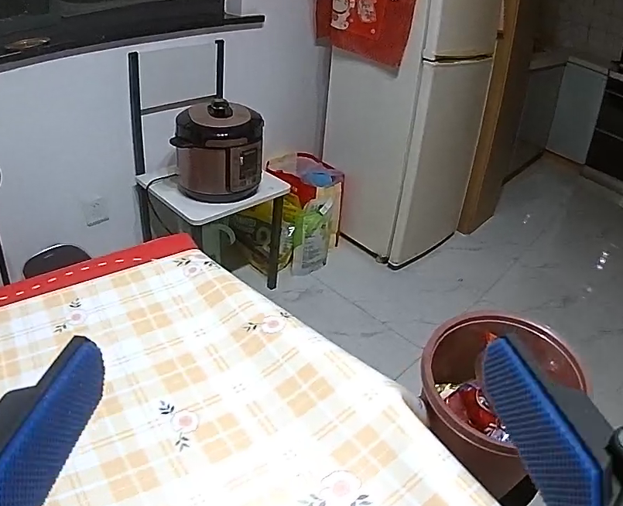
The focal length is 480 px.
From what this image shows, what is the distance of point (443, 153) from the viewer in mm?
1784

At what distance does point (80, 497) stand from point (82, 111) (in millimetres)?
1270

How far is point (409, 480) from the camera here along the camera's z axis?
42.0 cm

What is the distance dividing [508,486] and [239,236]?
1460mm

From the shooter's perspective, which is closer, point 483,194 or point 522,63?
point 522,63

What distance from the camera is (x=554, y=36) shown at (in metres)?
3.093

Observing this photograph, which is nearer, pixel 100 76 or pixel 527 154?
pixel 100 76

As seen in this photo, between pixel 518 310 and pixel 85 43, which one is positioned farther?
pixel 518 310

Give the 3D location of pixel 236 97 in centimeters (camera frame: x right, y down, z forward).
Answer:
(-28.7, -59.2, 175.1)

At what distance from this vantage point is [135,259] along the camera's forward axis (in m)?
0.705

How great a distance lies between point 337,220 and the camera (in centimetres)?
199.6

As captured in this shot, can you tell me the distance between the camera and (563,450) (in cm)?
7.5

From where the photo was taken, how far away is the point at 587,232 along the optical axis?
7.816ft

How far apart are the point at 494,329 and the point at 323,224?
3.849 feet

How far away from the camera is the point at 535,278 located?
200.6cm

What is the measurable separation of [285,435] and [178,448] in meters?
0.113

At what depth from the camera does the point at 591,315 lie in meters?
1.812

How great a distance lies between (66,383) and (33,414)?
14 mm

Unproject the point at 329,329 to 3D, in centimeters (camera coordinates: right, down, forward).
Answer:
(6.3, 26.8, 167.0)

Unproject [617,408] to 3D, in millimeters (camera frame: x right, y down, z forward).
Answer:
(1091, 579, 1390)

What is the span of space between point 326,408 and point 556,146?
10.650 ft

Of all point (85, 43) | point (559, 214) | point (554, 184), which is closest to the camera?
point (85, 43)

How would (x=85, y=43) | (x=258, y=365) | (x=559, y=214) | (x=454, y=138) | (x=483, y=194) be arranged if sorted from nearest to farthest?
1. (x=258, y=365)
2. (x=85, y=43)
3. (x=454, y=138)
4. (x=483, y=194)
5. (x=559, y=214)
